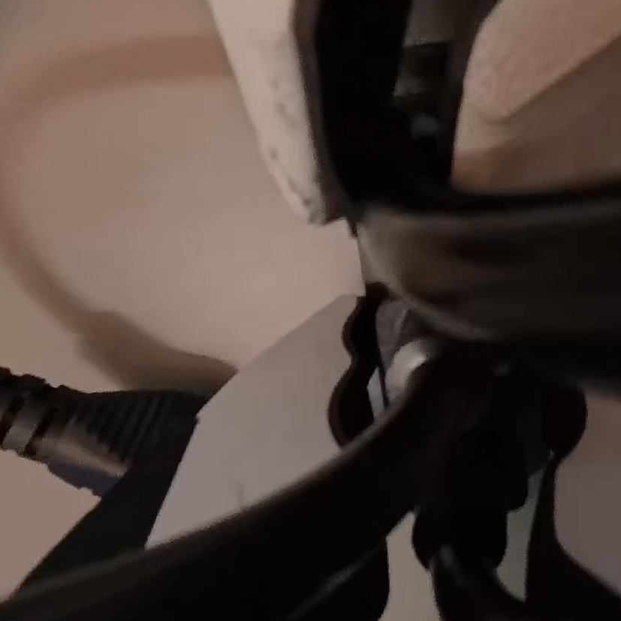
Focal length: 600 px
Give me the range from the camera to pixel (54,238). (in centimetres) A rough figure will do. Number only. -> 18
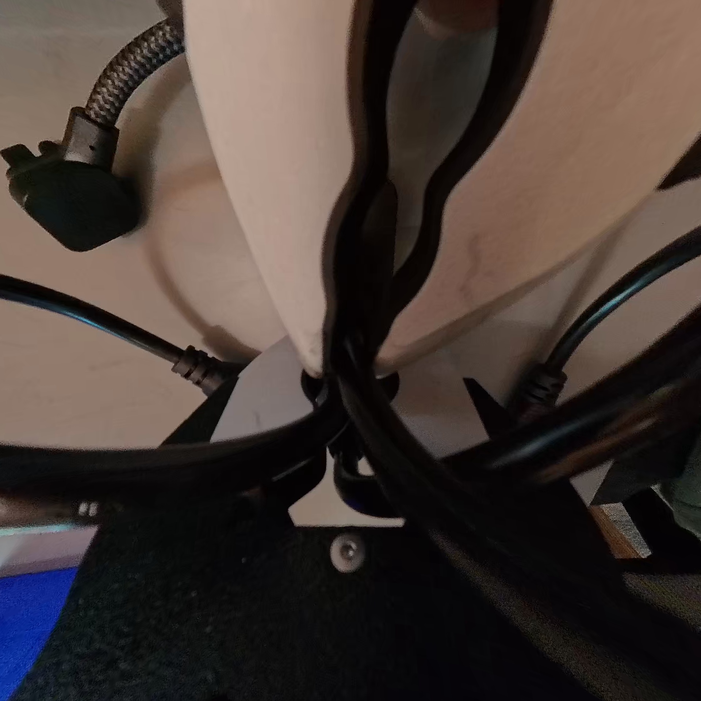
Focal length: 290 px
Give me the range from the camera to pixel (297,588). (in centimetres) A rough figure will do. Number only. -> 5
